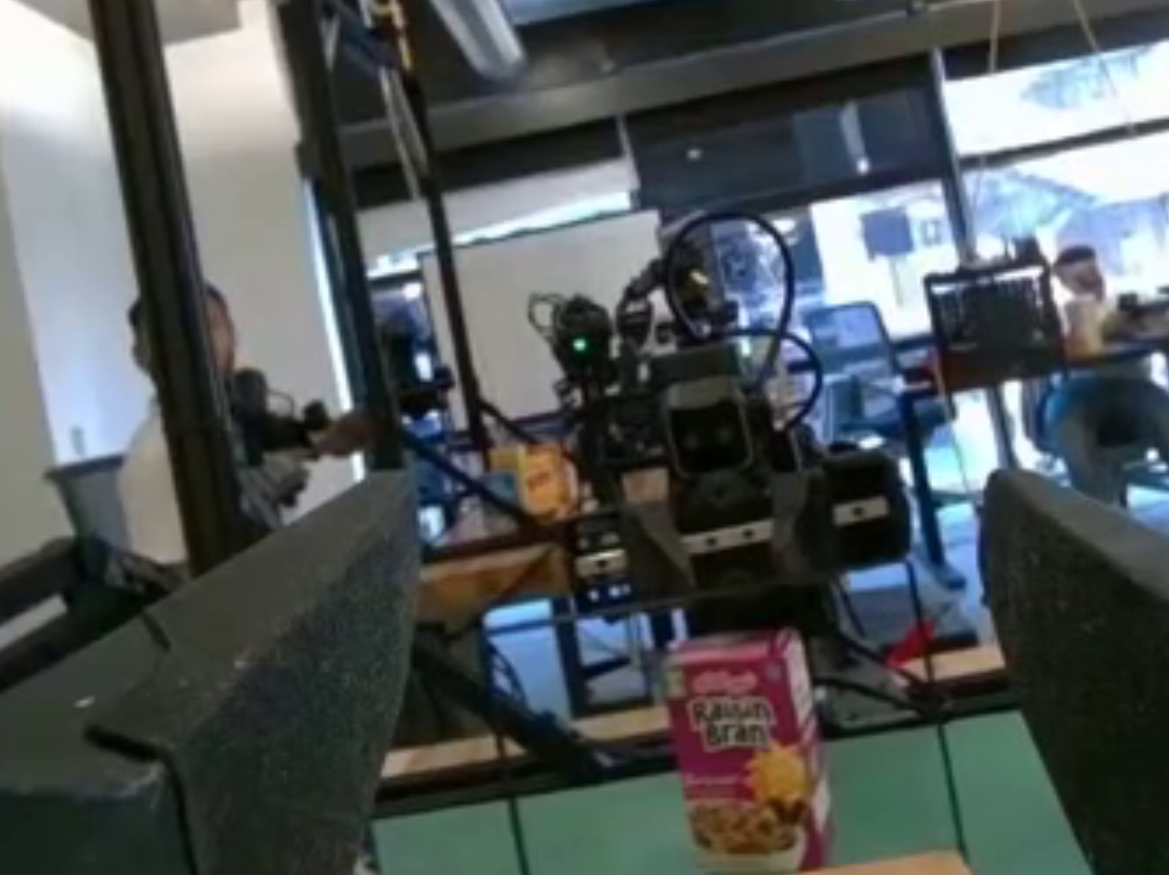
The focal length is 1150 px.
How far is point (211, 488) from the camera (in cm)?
79.8
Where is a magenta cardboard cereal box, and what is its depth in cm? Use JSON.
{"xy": [740, 684], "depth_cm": 64.4}
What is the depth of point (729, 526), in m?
0.599
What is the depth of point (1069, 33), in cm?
465.9
